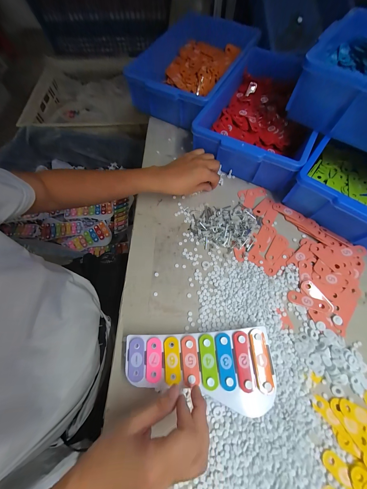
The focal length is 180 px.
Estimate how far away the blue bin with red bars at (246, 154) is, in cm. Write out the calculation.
Opposite edges: (302, 60), (221, 167)
Actual span ≈ 33.2 cm
Apparent span = √((302 - 221)² + (167 - 60)²) = 134 px
Depth = focal length × actual span / apparent span = 180 × 33.2 / 134 = 44.6 cm
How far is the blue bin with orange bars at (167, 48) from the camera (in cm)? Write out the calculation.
Opposite edges: (222, 18), (147, 114)
Actual span ≈ 33.6 cm
Apparent span = √((222 - 147)² + (114 - 18)²) = 122 px
Depth = focal length × actual span / apparent span = 180 × 33.6 / 122 = 49.6 cm
